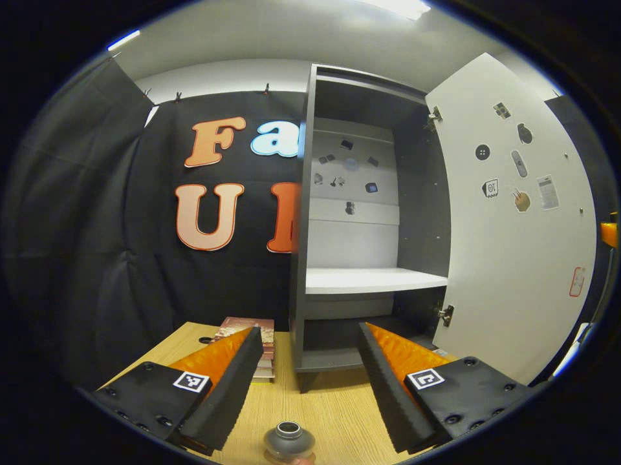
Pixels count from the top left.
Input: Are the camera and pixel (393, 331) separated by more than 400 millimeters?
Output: Yes
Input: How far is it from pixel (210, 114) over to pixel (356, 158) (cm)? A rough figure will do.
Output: roughly 81 centimeters
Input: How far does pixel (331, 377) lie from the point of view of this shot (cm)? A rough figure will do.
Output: Roughly 45 centimeters.
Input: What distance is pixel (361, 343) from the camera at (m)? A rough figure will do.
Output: I'd estimate 0.13 meters.
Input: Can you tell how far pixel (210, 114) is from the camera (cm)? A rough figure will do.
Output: The camera is 83 centimeters from pixel (210, 114).
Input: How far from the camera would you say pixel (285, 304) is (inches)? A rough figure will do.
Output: 31 inches from the camera.
